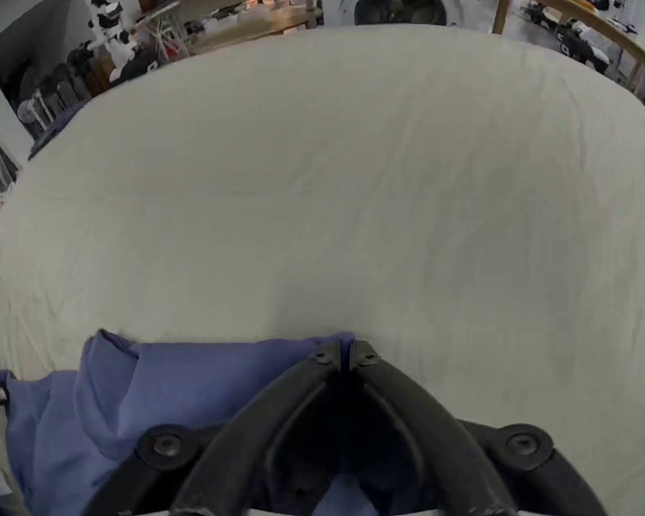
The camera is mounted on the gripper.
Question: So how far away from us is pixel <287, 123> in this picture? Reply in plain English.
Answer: 8.0 inches from the camera.

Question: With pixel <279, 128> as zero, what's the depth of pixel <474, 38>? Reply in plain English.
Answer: It's 2.5 inches farther away.

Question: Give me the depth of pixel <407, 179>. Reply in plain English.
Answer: 6.3 inches, roughly.

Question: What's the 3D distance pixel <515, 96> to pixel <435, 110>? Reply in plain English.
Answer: About 4.6 inches apart.

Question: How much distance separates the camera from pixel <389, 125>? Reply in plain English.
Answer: Estimated at 7.1 inches.

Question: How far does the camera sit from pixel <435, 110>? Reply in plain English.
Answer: I'd estimate 7.2 inches.

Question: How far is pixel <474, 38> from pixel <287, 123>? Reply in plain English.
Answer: approx 15.6 inches

